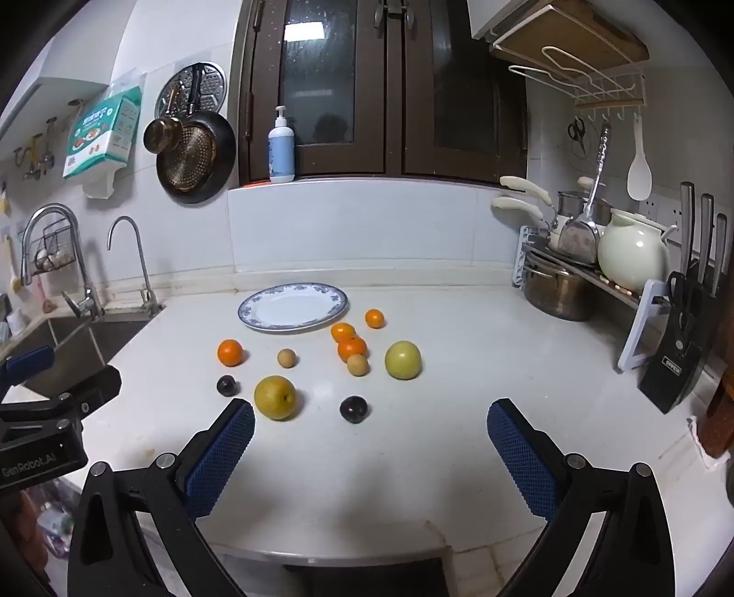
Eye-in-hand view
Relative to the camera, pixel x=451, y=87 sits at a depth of 524 mm.
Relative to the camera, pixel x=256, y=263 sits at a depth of 631 mm.
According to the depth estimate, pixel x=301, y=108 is 538 mm from the camera.
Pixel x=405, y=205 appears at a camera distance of 599 mm.
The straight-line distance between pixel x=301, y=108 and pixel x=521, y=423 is 742 mm.
